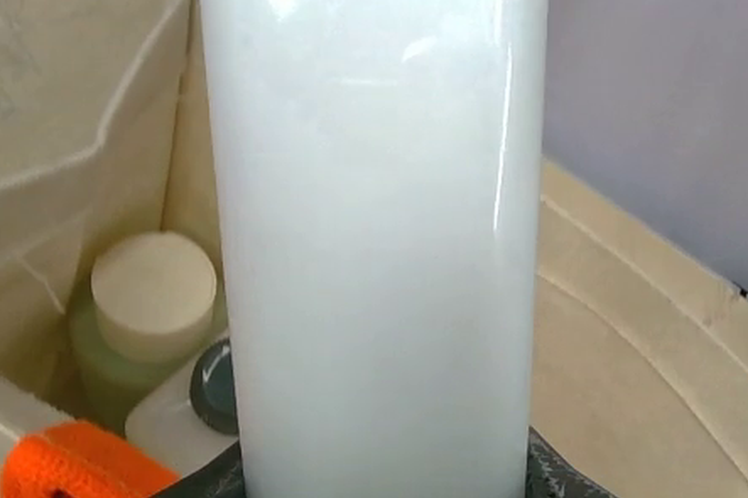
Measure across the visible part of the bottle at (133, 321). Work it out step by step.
Physical span ≈ 7.5 cm
Opposite edges: (80, 376), (202, 252)
Apparent span = sqrt((202 - 80)^2 + (376 - 252)^2) = 174 px
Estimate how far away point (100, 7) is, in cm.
50.2
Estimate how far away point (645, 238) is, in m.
0.624
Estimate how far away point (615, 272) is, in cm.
24.1
